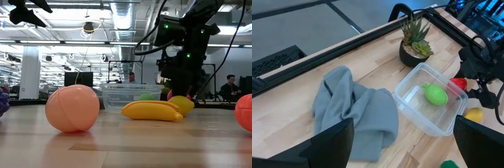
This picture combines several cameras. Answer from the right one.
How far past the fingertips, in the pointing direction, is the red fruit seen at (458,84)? Approximately 0.389 meters.
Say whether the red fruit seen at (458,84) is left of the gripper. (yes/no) No.
